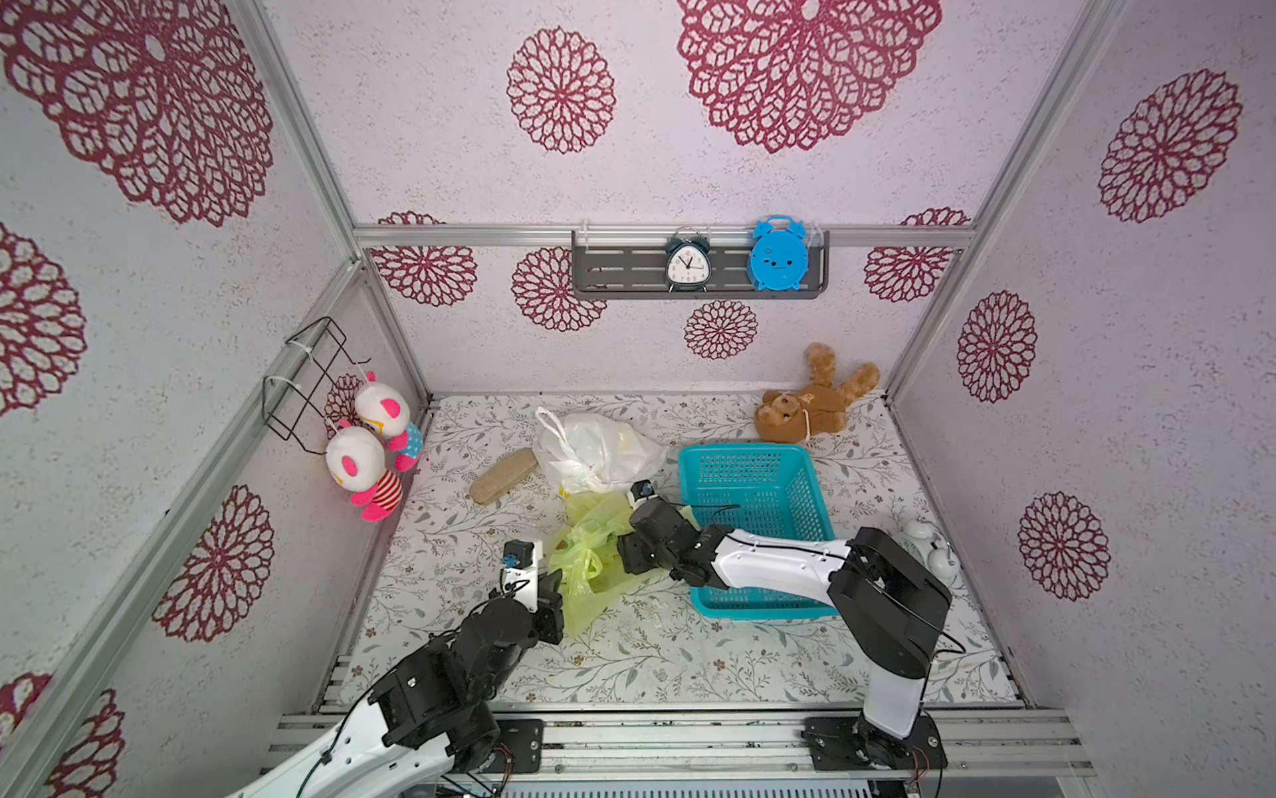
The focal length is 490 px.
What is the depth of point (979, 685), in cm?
81.6
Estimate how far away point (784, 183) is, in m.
0.897
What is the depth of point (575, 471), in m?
0.973
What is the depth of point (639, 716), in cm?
79.0
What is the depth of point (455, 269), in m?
1.019
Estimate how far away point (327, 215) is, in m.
0.892
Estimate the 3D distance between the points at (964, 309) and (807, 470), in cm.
47.5
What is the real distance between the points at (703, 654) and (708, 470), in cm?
41.1
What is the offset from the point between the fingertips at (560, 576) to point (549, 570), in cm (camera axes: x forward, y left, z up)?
-2.3, 1.2, 1.6
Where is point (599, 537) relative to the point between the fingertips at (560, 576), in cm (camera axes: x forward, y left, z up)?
2.4, -5.7, 5.5
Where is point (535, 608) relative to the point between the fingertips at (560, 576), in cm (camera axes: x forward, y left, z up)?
-10.2, 1.7, -1.4
